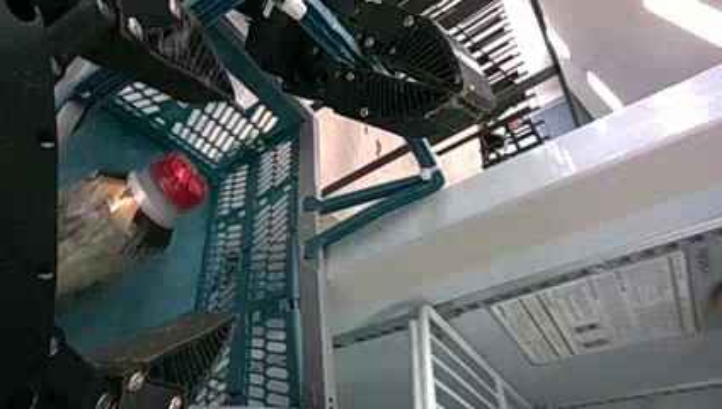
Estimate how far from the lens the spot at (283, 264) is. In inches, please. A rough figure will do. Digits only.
12
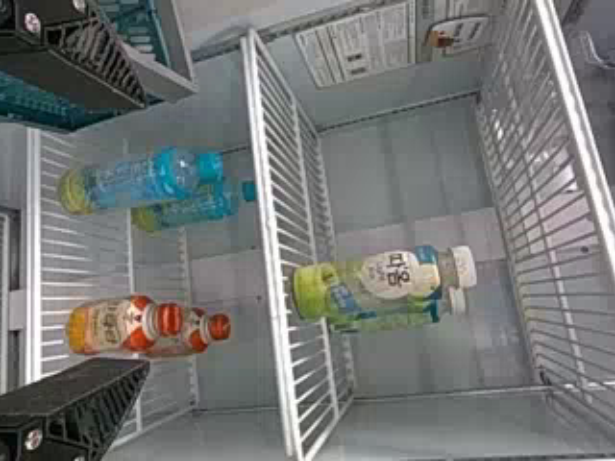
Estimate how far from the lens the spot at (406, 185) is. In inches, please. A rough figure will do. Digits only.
28
